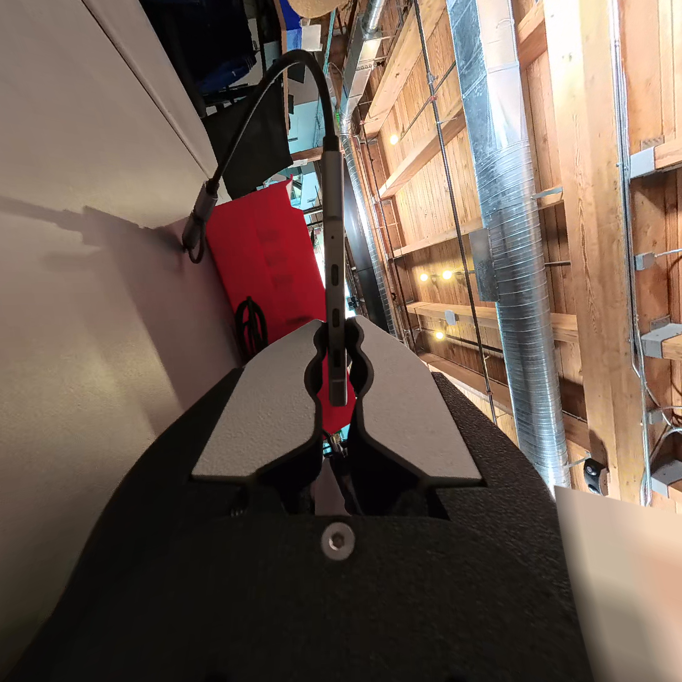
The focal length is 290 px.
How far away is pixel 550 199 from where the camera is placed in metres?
2.429

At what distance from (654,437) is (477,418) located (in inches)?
141.32

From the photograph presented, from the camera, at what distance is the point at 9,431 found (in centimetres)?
6.2

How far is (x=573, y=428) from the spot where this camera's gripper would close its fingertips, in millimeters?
4052

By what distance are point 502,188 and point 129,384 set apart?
2.849m

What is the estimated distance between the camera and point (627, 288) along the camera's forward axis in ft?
6.847

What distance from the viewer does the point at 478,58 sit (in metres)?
2.125

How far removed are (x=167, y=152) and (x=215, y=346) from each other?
188mm

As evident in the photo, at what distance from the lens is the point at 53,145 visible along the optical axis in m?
0.107

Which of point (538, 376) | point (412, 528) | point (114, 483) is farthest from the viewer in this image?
point (538, 376)

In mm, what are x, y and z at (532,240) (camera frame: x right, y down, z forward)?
(1558, -814, 2322)

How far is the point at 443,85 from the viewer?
3735mm

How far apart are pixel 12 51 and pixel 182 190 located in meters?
0.173

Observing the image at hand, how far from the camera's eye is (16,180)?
85mm

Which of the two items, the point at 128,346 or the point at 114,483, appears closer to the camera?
the point at 114,483

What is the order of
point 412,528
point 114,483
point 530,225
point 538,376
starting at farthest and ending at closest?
1. point 538,376
2. point 530,225
3. point 114,483
4. point 412,528

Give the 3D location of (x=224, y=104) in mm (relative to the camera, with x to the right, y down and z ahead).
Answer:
(-1112, -2260, 2736)

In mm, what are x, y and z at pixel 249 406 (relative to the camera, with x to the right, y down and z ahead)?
(-26, 18, 80)

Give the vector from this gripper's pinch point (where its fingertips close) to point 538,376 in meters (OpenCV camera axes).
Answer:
(1.815, 0.333, 2.481)

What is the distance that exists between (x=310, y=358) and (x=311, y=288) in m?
0.223

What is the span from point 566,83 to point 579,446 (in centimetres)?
317.9

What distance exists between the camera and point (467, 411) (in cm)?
8.0

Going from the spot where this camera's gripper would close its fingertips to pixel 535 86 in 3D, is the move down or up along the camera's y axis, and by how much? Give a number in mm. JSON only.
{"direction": "up", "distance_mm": 2339}

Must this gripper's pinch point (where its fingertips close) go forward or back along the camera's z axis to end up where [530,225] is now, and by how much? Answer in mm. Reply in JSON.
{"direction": "forward", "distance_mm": 2152}

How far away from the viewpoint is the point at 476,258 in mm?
2781

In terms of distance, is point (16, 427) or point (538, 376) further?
point (538, 376)

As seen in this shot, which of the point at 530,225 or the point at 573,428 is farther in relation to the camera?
the point at 573,428
